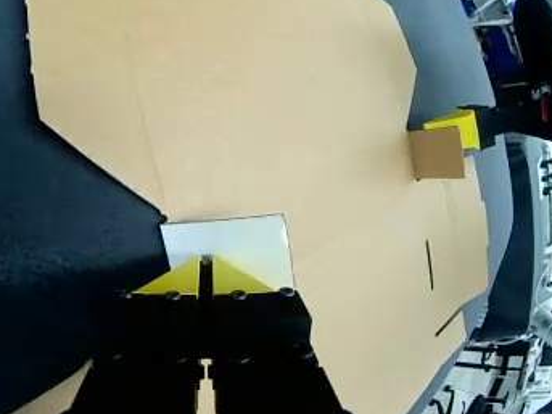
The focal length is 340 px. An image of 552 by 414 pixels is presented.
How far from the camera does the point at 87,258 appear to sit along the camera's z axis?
0.317 ft

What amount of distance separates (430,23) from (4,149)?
0.413 metres

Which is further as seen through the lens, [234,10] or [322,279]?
[322,279]

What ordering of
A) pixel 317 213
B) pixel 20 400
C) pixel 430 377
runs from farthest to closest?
pixel 430 377
pixel 317 213
pixel 20 400

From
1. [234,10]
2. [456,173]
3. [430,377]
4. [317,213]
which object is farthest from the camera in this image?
[430,377]

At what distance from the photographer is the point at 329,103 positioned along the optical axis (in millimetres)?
176

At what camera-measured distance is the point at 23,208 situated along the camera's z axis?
8.3cm

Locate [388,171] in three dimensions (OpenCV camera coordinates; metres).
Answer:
(0.074, -0.020, 0.212)

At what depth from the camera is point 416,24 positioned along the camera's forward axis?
11.49 inches

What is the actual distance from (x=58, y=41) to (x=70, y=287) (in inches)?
3.28

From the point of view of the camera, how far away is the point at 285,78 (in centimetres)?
15.5

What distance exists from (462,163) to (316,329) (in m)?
0.142

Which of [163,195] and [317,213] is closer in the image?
[163,195]

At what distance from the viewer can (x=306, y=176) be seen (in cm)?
16.1

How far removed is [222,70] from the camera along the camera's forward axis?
5.18 inches

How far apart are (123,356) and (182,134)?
0.081 m

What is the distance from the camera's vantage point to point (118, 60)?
0.102m

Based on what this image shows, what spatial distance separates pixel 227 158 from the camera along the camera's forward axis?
0.132 meters

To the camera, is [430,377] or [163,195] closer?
[163,195]

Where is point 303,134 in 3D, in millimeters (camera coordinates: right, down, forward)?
(14, -34, 161)

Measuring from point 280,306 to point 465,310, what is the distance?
341 millimetres

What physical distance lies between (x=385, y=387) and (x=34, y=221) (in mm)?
234

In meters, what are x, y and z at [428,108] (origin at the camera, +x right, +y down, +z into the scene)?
(0.140, -0.079, 0.275)
